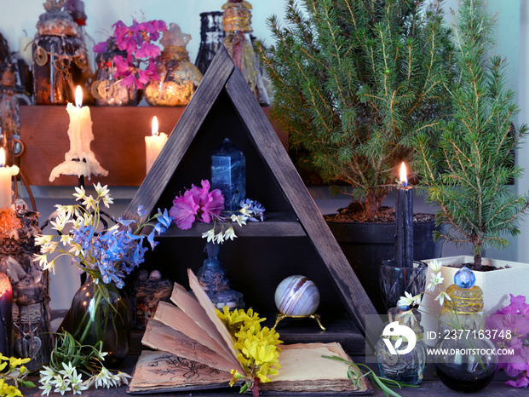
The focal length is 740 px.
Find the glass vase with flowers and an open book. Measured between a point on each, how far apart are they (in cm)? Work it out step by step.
Glass vase with flowers: pixel (100, 267), depth ≈ 89.3 cm
Open book: pixel (216, 353), depth ≈ 89.0 cm
Difference in the image plane ≈ 17.5 cm
Depth difference = 89.3 - 89.0 = 0.3 cm
Straight-line distance = sqrt(difference in the image plane^2 + depth difference^2) = sqrt(17.5^2 + 0.3^2) = 17.5 cm
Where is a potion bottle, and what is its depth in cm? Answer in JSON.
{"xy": [464, 338], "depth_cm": 84.6}
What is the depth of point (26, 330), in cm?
92.7
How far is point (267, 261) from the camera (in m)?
1.144
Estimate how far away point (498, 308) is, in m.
0.927
